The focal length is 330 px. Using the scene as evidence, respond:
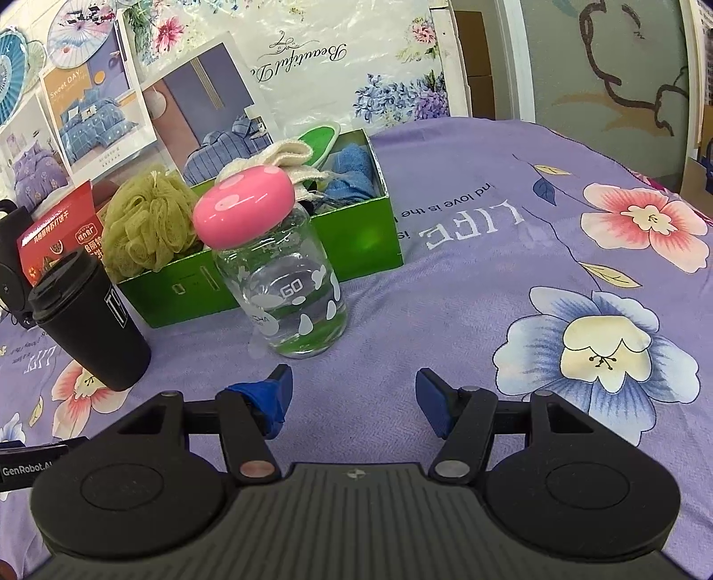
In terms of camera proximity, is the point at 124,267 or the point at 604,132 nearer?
the point at 124,267

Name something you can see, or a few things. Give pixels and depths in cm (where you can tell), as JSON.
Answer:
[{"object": "painted grey-green wall", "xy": [624, 67]}, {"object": "floral plastic sheet", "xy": [339, 57], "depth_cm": 41.7}, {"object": "purple flowered cloth", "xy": [511, 232], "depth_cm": 27.4}]

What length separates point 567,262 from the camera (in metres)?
0.23

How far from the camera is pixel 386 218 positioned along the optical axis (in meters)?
0.25

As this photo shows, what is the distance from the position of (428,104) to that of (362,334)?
0.44 metres

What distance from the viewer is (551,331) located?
180mm

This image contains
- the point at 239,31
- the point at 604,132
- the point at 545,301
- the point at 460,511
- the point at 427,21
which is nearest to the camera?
the point at 460,511

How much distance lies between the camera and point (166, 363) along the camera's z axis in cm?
26.1

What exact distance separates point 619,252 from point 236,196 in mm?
299

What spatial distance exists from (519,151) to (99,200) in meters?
0.63

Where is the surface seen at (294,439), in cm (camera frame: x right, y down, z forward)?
(-3.7, 8.8, 18.0)

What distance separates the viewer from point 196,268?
10.45 inches

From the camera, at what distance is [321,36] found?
0.39 meters

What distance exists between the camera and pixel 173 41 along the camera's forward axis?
346mm

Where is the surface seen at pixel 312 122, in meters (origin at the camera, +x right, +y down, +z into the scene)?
(-0.070, -0.266, 0.476)

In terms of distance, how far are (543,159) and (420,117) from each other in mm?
222

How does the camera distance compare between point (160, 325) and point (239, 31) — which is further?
point (239, 31)

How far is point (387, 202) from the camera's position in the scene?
24.0cm
